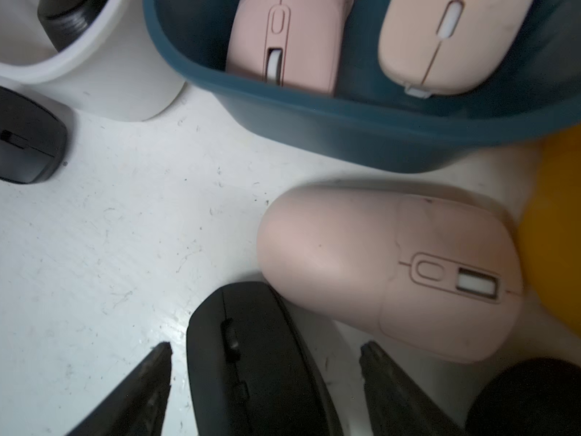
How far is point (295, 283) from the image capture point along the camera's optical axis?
0.347 feet

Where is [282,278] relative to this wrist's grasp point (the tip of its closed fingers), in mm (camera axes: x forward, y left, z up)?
(14, -5, 25)

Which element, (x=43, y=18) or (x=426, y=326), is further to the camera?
(x=43, y=18)

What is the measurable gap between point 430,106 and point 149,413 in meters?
0.172

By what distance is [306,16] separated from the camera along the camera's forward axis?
112 millimetres

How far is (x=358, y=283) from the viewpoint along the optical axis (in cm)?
9.5

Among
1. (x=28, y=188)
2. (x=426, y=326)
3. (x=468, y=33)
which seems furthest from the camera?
(x=28, y=188)

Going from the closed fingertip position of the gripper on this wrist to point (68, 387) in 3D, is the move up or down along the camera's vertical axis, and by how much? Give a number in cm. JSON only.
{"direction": "down", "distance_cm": 4.9}

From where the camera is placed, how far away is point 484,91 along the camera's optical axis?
0.407 ft

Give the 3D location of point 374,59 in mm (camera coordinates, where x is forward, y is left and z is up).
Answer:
(139, -45, 81)

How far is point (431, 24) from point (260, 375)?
16.4 cm

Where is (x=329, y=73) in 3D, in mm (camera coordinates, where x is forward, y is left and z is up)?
(117, -18, 64)

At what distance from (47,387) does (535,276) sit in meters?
0.265

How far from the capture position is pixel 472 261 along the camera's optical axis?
9.6 cm

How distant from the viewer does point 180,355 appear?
134 mm

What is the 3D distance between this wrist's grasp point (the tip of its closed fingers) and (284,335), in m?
0.015

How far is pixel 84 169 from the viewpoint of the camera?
0.161 metres

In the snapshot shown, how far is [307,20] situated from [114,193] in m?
0.152

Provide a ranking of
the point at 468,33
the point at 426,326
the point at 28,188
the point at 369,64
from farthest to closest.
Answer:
the point at 28,188, the point at 369,64, the point at 468,33, the point at 426,326

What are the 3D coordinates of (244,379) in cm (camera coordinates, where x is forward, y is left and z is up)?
(10.2, 2.0, -6.4)

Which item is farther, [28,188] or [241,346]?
[28,188]

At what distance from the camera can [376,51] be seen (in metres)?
0.139

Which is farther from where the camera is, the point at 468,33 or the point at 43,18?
the point at 43,18

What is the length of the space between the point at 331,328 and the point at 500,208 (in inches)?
3.77

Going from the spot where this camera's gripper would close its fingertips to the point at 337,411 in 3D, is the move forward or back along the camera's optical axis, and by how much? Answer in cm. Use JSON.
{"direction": "forward", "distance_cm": 2.6}

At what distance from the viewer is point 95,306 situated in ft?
0.476

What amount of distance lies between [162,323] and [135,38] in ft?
0.459
